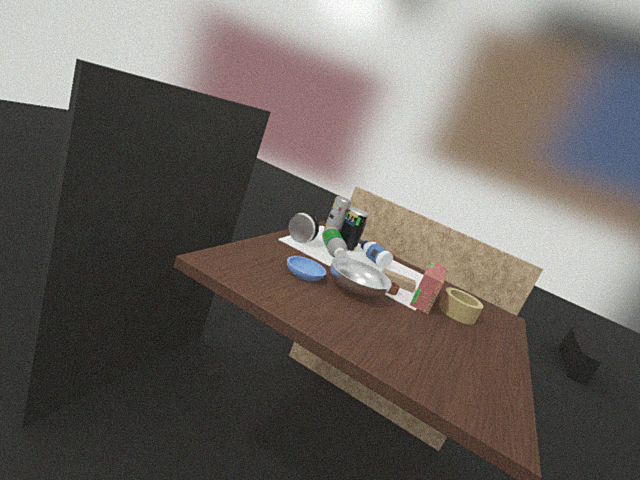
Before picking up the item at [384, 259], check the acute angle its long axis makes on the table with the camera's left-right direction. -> 57 deg.
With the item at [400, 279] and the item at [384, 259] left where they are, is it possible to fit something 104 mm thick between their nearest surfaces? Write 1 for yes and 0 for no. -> 0
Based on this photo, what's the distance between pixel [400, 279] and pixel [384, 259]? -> 109 mm.
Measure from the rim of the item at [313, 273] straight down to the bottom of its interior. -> 19 mm.
